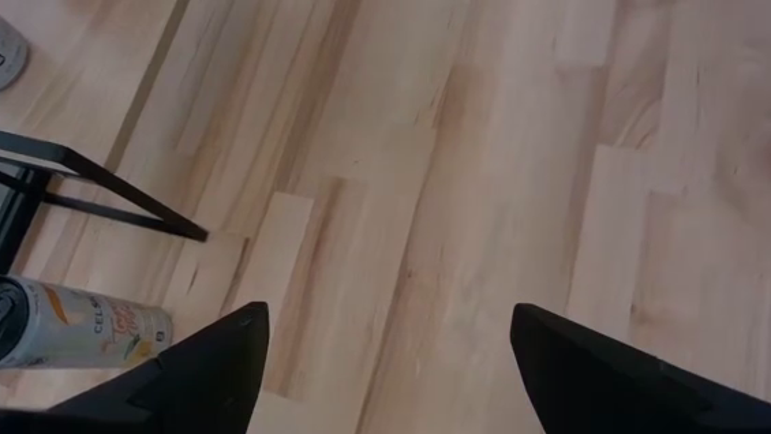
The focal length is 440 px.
Along the direction of approach, how far does the can @ x=27, y=324 lie ahead of the tips in millimetres? A rough figure will do. Write numbers in words.
one hundred twenty-nine millimetres
can u tell if the can @ x=27, y=324 is left or right of gripper
left
